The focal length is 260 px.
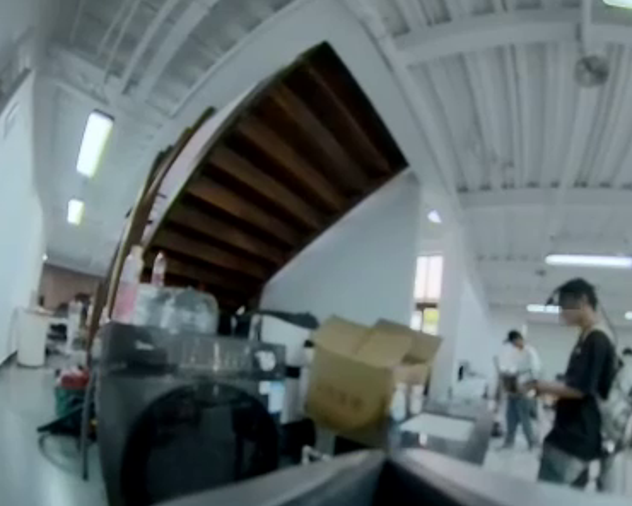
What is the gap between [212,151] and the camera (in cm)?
170.5

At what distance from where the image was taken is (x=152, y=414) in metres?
0.563

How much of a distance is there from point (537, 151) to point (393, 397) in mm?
2243

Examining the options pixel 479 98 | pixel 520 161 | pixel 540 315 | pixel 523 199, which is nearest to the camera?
pixel 479 98

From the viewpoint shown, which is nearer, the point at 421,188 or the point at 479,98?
the point at 479,98

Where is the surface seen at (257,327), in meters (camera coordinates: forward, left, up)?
(1.920, 0.460, -0.543)

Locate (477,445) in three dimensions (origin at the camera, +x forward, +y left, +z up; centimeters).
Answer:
(62.6, -56.6, -68.1)

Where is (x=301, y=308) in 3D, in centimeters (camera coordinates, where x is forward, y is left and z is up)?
(249.4, 15.1, -53.1)

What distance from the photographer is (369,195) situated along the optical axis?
2333 mm

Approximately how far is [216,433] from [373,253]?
1811mm

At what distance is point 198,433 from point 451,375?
224.3 centimetres

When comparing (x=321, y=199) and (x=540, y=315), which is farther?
(x=540, y=315)

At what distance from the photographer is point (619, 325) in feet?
8.741

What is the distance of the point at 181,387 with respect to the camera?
25.00 inches

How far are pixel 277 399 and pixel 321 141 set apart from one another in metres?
1.702

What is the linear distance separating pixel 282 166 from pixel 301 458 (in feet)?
6.944

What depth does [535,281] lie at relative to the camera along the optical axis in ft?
11.268

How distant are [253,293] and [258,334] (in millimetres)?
1115

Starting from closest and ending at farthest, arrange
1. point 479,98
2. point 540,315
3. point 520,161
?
point 479,98 < point 520,161 < point 540,315

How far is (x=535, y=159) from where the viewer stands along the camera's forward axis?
5.696 feet

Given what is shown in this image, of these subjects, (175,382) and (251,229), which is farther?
(251,229)

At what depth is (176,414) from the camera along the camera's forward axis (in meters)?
0.612

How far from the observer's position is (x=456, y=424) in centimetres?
88.1
